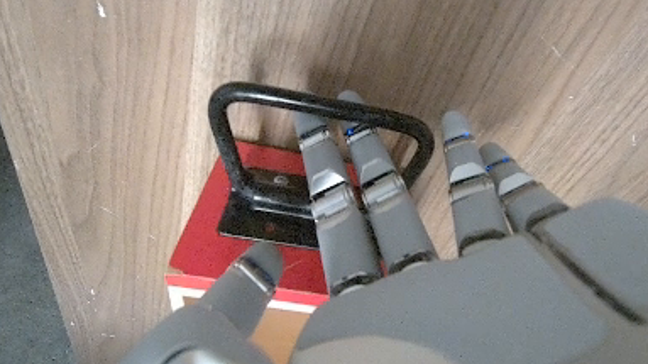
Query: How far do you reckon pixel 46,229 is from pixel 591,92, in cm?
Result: ~38.4 centimeters
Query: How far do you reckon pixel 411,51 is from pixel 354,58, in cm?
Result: ~3.0 centimeters
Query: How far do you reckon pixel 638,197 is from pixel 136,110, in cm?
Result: ~32.3 centimeters
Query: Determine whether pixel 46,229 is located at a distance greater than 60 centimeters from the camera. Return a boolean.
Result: false
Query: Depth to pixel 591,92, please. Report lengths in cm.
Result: ~18.7 centimeters
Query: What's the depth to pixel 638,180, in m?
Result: ~0.222 meters
